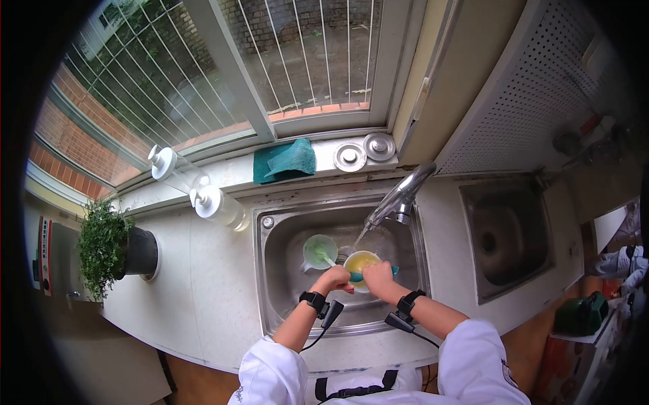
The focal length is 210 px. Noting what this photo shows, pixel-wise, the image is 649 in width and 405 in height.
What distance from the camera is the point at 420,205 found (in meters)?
0.59

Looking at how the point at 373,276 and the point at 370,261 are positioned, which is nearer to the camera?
the point at 373,276

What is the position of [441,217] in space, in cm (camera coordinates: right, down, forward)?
(30.6, 2.2, 58.3)

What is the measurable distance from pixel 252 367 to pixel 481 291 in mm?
641

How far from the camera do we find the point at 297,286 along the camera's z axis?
2.271 ft

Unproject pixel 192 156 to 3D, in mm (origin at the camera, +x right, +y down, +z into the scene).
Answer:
(-440, -161, 483)

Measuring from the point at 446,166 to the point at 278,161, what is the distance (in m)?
0.44

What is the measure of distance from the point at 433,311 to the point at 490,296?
13.40 inches

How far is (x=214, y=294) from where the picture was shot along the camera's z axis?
539 mm

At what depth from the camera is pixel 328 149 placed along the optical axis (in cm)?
52.2

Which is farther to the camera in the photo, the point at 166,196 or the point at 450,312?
the point at 166,196

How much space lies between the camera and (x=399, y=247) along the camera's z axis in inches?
27.55

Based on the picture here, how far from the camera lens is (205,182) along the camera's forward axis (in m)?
0.55

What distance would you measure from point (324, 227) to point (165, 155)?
622 millimetres

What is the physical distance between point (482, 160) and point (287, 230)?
0.72 m

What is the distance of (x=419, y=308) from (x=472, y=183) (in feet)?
1.54

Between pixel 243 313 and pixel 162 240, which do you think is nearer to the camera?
pixel 243 313

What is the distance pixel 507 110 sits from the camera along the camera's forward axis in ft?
0.89

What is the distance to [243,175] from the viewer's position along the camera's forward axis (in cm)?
52.6

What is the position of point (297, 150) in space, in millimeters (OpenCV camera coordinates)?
(-105, -146, 478)

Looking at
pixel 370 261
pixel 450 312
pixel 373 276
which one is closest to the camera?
pixel 450 312

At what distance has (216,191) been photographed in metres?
0.44

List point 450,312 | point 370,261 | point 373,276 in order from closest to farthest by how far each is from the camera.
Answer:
point 450,312, point 373,276, point 370,261
